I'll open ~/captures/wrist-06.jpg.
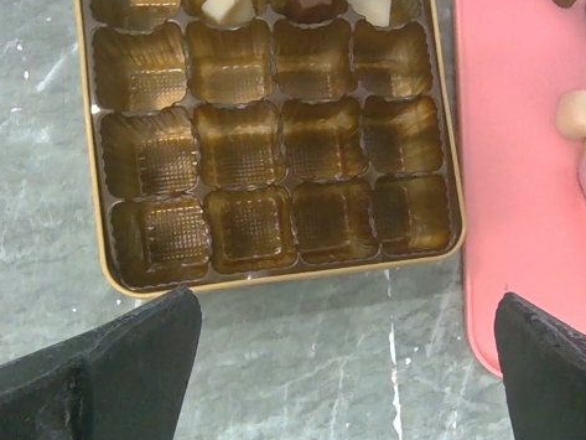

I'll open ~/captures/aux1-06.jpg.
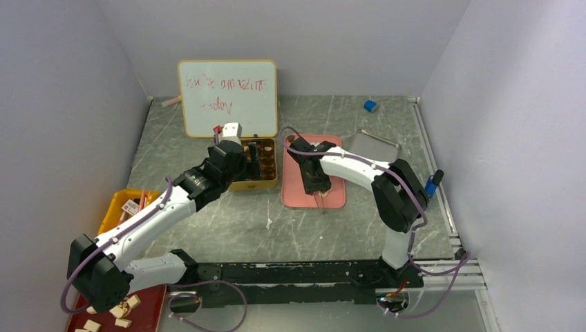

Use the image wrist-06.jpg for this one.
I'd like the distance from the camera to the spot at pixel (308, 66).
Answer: 12.7 inches.
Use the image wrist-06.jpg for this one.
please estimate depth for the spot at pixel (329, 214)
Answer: 12.4 inches.
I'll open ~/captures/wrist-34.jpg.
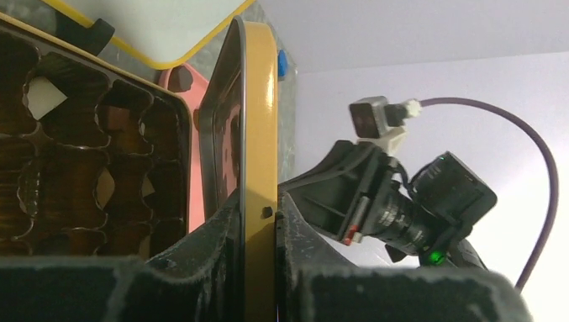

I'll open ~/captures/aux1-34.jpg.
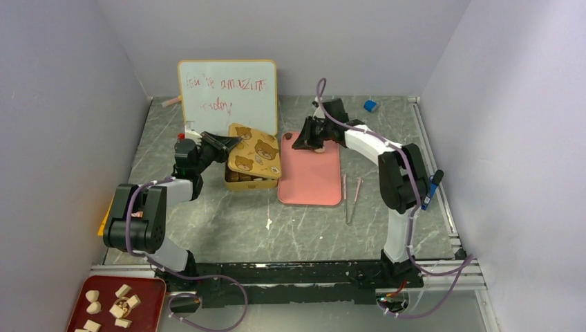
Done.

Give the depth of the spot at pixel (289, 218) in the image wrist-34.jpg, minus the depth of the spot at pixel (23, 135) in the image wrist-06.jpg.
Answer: -8.2 inches.
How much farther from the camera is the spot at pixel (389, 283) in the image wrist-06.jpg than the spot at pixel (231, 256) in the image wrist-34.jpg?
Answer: 9.6 inches.
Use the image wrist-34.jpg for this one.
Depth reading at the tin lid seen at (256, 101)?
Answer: 4.3 inches.
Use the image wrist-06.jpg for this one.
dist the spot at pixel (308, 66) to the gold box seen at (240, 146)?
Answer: 2.5 inches.
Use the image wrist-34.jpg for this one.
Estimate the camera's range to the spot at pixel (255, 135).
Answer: 4.2 inches.
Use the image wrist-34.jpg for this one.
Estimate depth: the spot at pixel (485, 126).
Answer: 31.8 inches.
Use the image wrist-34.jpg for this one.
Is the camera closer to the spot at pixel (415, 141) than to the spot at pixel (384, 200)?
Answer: No.
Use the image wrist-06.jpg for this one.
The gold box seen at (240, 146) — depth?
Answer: 12.4 inches.
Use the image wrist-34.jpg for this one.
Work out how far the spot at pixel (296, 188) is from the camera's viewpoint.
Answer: 13.2 inches.
